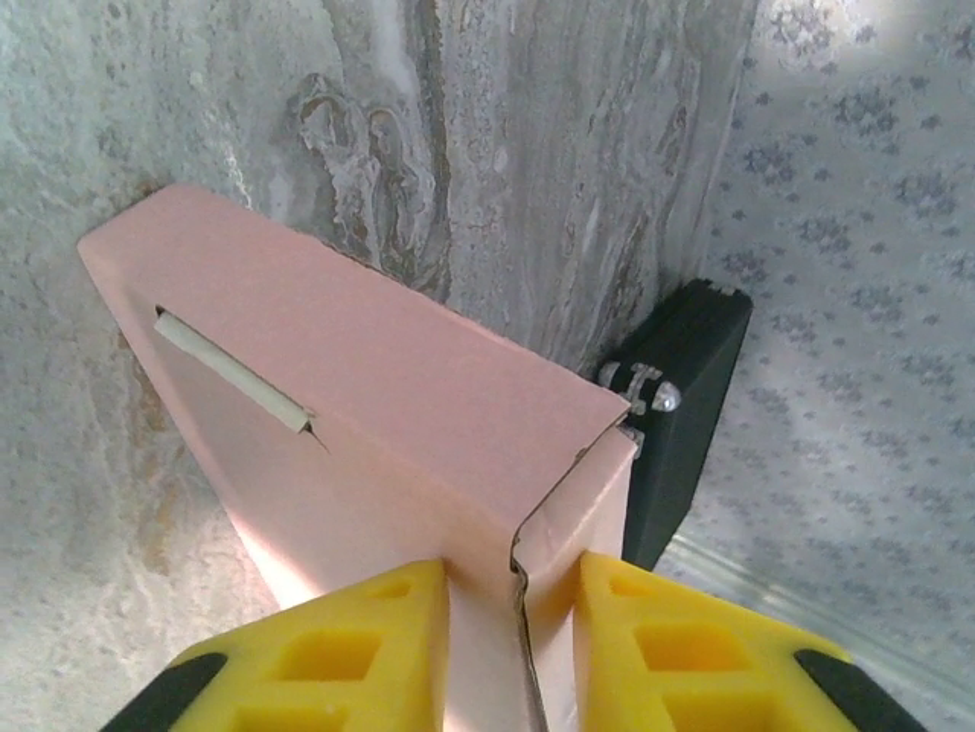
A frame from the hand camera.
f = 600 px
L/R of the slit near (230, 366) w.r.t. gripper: left
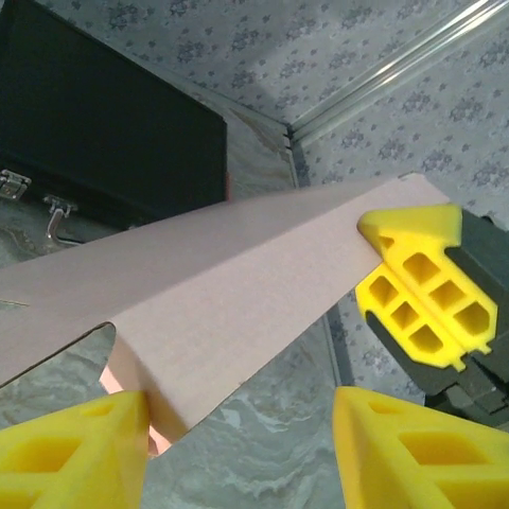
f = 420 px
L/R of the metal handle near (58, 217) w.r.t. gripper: left
